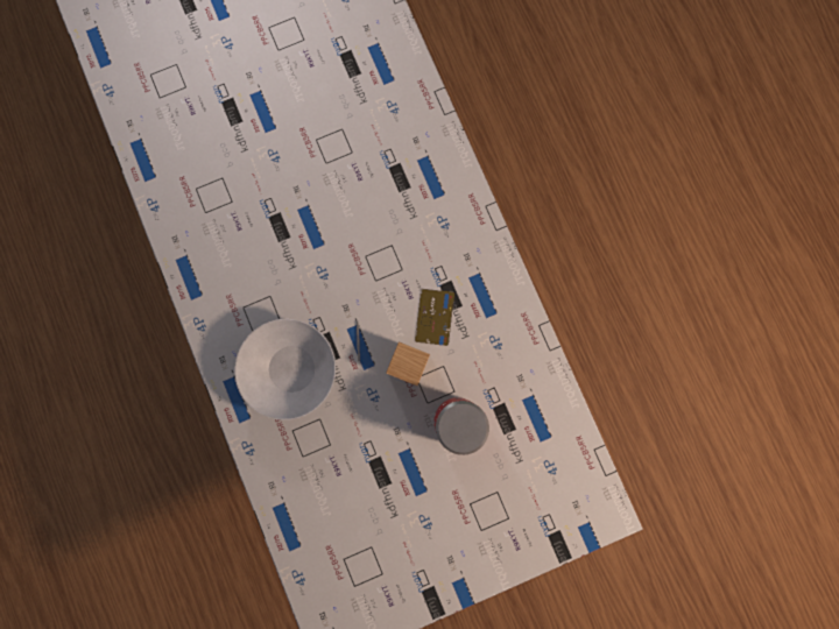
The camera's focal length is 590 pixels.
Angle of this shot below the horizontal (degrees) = 84
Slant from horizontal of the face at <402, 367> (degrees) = 0
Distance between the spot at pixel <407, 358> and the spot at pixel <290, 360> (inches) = 7
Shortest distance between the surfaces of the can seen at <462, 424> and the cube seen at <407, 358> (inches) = 2
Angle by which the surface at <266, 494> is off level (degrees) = 0
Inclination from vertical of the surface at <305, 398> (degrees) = 44
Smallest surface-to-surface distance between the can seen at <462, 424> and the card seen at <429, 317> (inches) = 3
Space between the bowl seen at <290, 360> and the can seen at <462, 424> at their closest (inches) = 6
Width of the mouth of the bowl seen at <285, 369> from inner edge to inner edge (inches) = 6
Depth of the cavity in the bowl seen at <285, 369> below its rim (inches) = 2
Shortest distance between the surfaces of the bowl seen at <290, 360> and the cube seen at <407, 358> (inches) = 3
